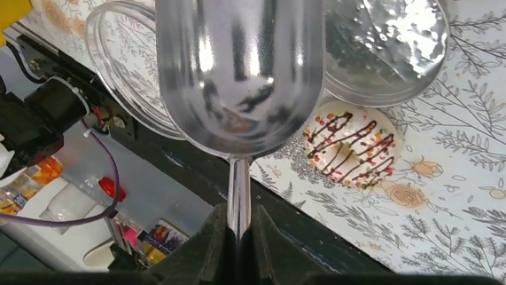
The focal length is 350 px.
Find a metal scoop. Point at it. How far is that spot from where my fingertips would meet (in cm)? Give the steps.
Where the fingertips would meet: at (240, 211), depth ~ 14.9 cm
Metal scoop: at (240, 47), depth ~ 10.7 cm
Ahead = object depth - fingertip depth = 10.7 - 14.9 = -4.2 cm
Right of the fingertips ~ 0.0 cm
Down from the fingertips ~ -5.6 cm
Total distance = sqrt(ahead**2 + right**2 + down**2) = sqrt((-4.2)**2 + 0.0**2 + (-5.6)**2) = 7.0 cm
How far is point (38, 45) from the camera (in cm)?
45.6
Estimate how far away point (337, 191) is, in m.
0.332
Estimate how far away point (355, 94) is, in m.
0.237
